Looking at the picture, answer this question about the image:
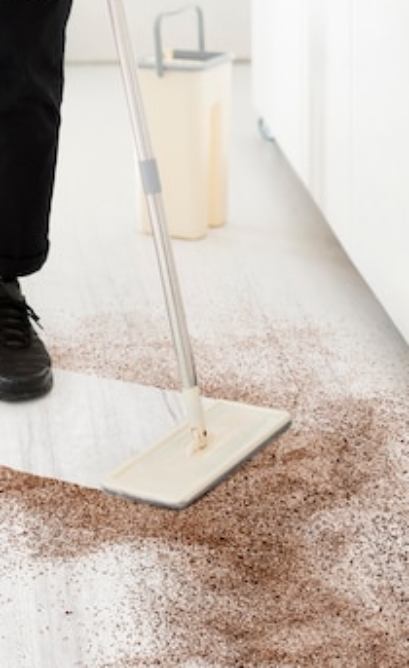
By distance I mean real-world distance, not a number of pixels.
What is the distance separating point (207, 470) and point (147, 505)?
0.27 feet

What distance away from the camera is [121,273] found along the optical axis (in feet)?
7.88

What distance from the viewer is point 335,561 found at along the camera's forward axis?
1.48m

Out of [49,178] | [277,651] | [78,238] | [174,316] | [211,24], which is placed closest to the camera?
[277,651]

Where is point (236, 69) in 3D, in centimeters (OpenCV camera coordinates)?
(10, -79, 424)

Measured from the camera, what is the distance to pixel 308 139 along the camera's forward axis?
2.49 meters

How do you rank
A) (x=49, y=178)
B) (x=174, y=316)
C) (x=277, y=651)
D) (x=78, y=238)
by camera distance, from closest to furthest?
(x=277, y=651)
(x=174, y=316)
(x=49, y=178)
(x=78, y=238)

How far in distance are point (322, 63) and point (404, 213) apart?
0.59m

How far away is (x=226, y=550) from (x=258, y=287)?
2.95ft

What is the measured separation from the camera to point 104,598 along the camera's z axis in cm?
140

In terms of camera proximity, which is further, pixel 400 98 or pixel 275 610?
pixel 400 98

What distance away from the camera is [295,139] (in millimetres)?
2638

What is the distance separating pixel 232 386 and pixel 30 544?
494mm

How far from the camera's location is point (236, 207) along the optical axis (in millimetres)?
2800

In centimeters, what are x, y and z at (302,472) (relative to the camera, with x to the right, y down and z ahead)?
(11, 16, 167)

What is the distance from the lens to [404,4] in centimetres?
173

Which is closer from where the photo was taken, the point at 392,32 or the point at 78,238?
the point at 392,32

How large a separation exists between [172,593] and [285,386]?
0.56 m

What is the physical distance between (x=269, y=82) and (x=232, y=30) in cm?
150

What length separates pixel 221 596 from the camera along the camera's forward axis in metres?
1.40

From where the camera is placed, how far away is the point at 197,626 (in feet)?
4.45

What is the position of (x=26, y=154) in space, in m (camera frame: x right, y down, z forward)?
(-0.24, -0.24, 1.88)
